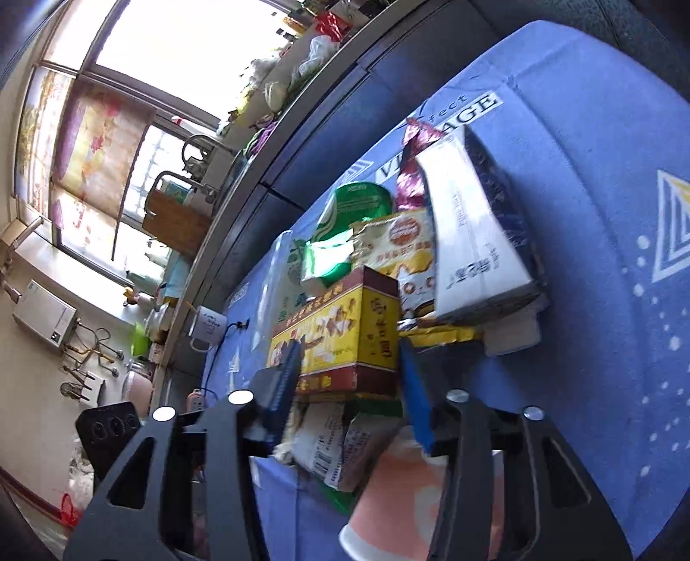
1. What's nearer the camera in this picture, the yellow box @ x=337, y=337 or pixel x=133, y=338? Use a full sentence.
Of the yellow box @ x=337, y=337 and pixel x=133, y=338, nearest the camera position is the yellow box @ x=337, y=337.
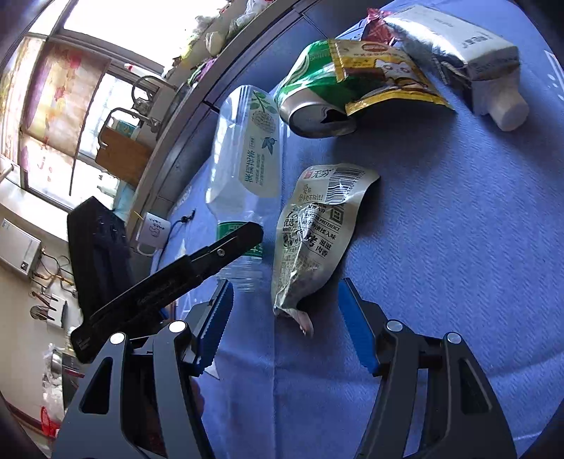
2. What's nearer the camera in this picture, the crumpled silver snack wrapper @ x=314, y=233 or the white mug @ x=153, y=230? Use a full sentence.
Of the crumpled silver snack wrapper @ x=314, y=233 and the white mug @ x=153, y=230, nearest the camera position is the crumpled silver snack wrapper.
